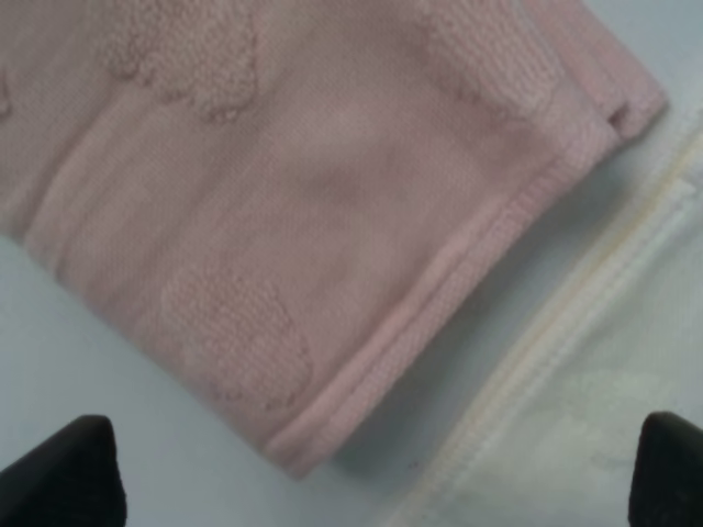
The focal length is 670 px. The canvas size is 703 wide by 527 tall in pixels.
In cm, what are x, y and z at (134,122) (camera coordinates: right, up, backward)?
(-4.8, 3.1, -14.7)

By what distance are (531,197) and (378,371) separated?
51 millimetres

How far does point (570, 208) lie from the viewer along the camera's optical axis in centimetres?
16.7

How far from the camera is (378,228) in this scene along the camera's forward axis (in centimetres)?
15.1

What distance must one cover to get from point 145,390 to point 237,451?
0.029 metres

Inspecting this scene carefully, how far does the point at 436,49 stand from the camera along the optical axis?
0.141 metres

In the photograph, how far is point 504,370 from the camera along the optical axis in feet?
0.573

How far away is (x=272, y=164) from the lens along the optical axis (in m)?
0.149

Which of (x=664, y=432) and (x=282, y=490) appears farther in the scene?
(x=282, y=490)

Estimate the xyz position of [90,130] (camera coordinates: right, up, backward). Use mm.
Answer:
(-58, 30, -148)

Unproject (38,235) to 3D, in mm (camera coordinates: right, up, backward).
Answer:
(-71, 7, -151)

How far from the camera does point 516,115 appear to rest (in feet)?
0.463

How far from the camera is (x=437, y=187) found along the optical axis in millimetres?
150

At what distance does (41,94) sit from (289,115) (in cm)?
5.4

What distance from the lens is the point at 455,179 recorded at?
149 mm

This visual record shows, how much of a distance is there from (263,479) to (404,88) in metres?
0.108

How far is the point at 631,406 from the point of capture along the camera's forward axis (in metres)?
0.177

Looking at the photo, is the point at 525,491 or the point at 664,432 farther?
the point at 525,491

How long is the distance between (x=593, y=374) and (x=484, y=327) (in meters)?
0.031
